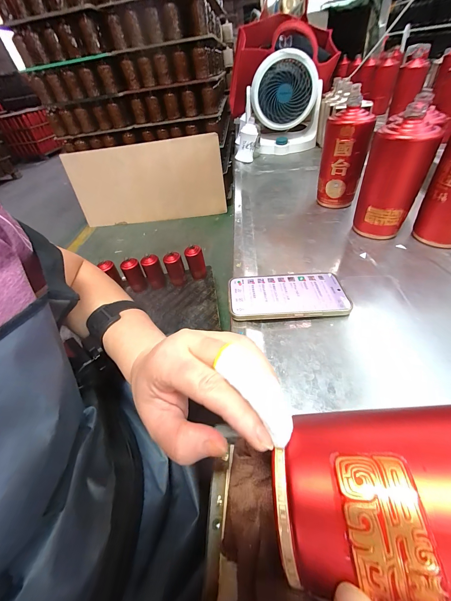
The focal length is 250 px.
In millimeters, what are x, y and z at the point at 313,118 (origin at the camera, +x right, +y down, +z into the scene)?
(297, -617, 764)

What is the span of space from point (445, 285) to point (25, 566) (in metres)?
0.502

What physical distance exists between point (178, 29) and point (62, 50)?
0.677 metres

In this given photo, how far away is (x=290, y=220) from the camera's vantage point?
50.0cm

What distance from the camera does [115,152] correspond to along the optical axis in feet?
5.464

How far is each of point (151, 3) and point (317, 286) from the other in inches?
65.59

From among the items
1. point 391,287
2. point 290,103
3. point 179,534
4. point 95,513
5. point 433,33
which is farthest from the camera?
point 433,33

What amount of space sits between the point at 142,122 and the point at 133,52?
1.136ft

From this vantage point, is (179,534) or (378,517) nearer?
(378,517)

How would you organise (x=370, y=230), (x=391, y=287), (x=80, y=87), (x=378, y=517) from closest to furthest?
(x=378, y=517) < (x=391, y=287) < (x=370, y=230) < (x=80, y=87)

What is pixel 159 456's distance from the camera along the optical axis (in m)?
0.306

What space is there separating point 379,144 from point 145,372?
1.461 feet

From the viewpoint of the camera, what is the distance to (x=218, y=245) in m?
1.682

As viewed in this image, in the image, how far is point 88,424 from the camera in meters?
0.239

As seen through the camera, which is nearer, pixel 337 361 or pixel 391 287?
pixel 337 361

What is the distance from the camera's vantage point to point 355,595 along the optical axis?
0.111 metres

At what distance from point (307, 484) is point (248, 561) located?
0.069 meters

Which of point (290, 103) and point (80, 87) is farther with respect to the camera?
point (80, 87)

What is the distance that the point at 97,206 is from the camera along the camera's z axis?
6.109 ft

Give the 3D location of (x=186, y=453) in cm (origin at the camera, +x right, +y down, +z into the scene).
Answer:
(-2.3, 8.8, 15.8)

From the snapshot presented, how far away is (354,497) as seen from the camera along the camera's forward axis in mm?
119

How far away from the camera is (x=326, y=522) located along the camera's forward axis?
0.131 m

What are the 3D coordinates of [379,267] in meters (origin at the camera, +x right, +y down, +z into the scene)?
(0.239, -0.056, 0.380)
